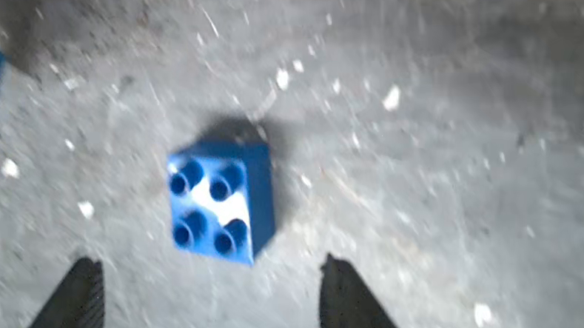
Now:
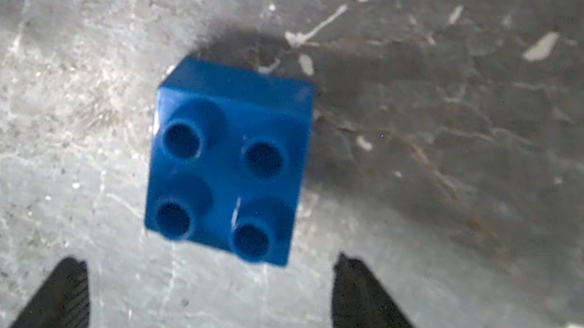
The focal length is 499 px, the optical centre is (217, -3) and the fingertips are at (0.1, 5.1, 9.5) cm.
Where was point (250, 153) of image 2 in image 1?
[211, 188]
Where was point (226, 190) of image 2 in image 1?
[213, 218]
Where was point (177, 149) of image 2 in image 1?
[176, 191]
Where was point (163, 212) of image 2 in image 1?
[177, 231]
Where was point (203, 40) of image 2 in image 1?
[203, 126]
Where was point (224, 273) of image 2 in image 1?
[243, 290]
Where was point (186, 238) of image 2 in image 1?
[211, 260]
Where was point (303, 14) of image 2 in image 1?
[253, 101]
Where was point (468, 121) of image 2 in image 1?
[363, 156]
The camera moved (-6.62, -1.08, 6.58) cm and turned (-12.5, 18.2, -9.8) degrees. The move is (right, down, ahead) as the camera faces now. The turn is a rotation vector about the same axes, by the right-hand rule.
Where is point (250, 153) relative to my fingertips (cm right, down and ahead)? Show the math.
In image 1: (211, 188)
Lens distortion: small
Corrected for the turn = (211, 188) rotated by (12.5, -18.2, 9.8) degrees = (27, 61)
Parallax in x = 27 - 250 = -223 px
Pixels from centre = 27 - 217 = -190 px
Depth = (focal length * move right - pixels from centre * move ahead) / parallax = (499 * (-6.62) - (-190) * 6.58) / (-223) = (-3303.38 - (-1250.2)) / (-223) = -2053.18 / (-223) = 9.2 cm
Right of the camera: about 0.6 cm
Down from the camera: about 2.7 cm
From the fingertips = (right, down, depth) - fingertips = (0.6, 2.7, 9.2) - (0.1, 5.1, 9.5) = (0.5, -2.4, -0.3) cm
If I closed now, would that point be between the fingertips? no
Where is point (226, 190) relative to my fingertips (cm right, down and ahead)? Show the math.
In image 1: (213, 218)
Lens distortion: small
Corrected for the turn = (213, 218) rotated by (12.5, -18.2, 9.8) degrees = (26, 90)
Parallax in x = 26 - 226 = -200 px
Pixels from centre = 26 - 217 = -191 px
Depth = (focal length * move right - pixels from centre * move ahead) / parallax = (499 * (-6.62) - (-191) * 6.58) / (-200) = (-3303.38 - (-1256.78)) / (-200) = -2046.6 / (-200) = 10.2 cm
Right of the camera: about 0.2 cm
Down from the camera: about 3.7 cm
From the fingertips = (right, down, depth) - fingertips = (0.2, 3.7, 10.2) - (0.1, 5.1, 9.5) = (0.1, -1.4, 0.7) cm
If I closed now, would that point be between the fingertips? maybe
